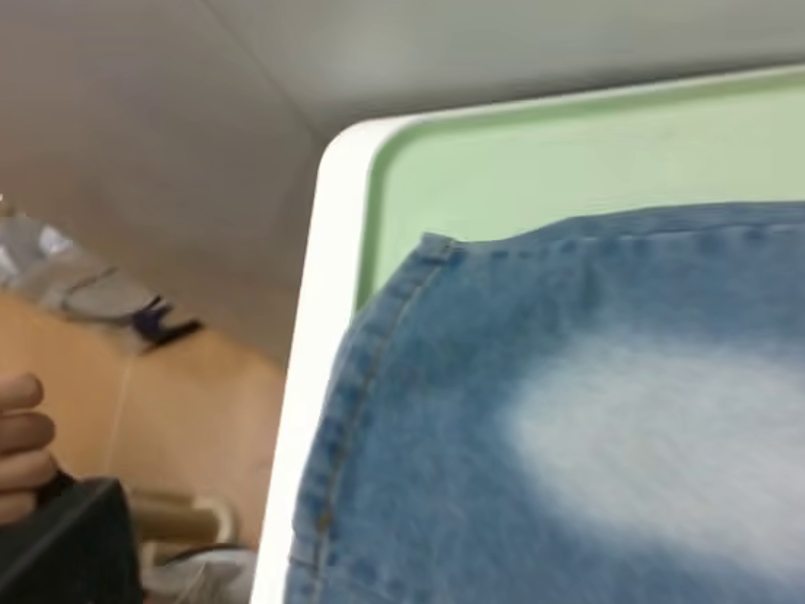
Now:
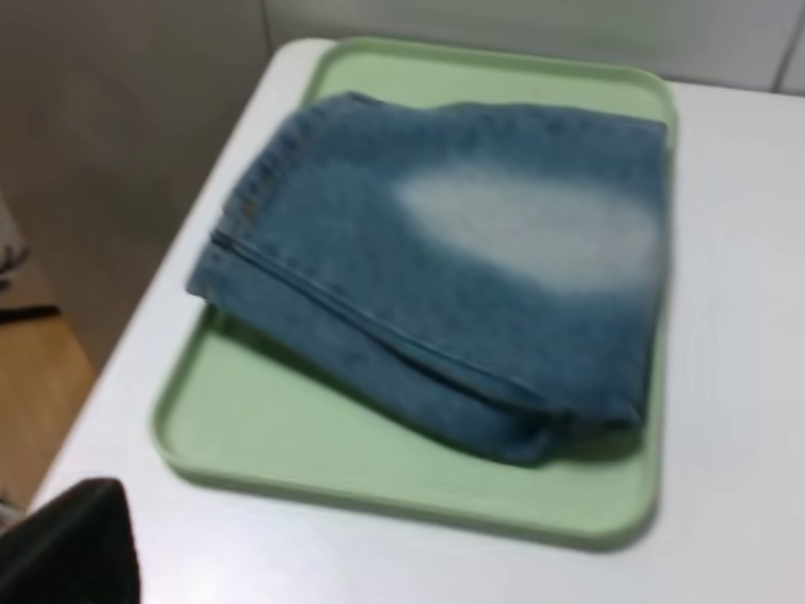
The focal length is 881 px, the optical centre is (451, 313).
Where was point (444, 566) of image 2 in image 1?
out of view
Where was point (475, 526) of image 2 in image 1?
out of view
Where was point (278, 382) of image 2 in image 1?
out of view
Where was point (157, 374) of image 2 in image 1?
out of view
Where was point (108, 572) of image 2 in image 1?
on the gripper
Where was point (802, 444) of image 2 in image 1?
out of view
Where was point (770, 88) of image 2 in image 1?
out of view
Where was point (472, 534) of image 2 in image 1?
out of view
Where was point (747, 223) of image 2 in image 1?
out of view
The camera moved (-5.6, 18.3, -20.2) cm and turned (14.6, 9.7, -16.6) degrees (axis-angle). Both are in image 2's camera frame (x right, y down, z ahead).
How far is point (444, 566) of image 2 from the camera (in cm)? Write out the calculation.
In image 1: out of view, so can't triangulate
Depth ≈ 39.8 cm
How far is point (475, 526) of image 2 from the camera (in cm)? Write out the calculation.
In image 1: out of view, so can't triangulate
Depth ≈ 41.0 cm
